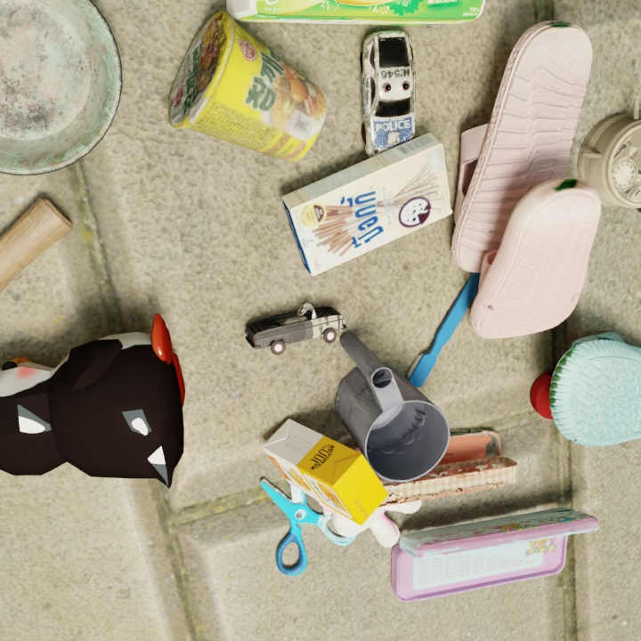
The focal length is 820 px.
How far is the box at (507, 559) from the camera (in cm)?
90.6
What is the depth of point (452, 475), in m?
0.811
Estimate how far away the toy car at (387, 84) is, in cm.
72.4
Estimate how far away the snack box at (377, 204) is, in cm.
74.7
